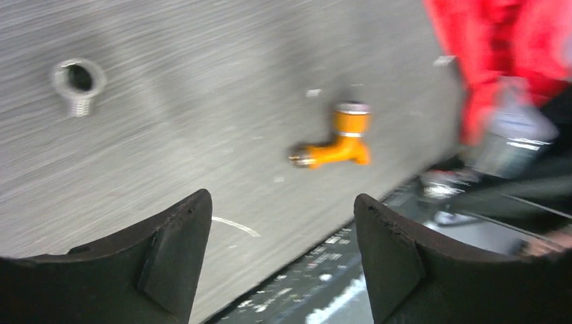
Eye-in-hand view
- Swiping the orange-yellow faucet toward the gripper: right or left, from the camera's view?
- left
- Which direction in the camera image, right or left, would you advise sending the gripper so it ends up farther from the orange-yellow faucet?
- left
